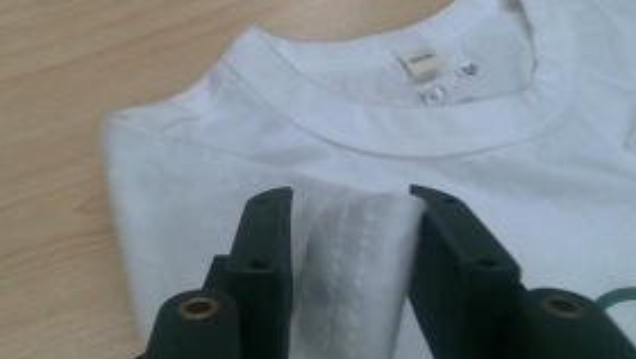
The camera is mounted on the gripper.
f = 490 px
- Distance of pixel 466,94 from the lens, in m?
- 0.197 metres
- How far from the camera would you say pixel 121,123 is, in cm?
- 16.9 centimetres
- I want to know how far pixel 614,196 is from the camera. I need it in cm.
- 17.9 centimetres
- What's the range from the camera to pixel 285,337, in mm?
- 76 millimetres
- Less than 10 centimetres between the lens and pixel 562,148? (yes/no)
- no
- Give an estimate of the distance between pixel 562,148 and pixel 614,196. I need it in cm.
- 2.4 centimetres
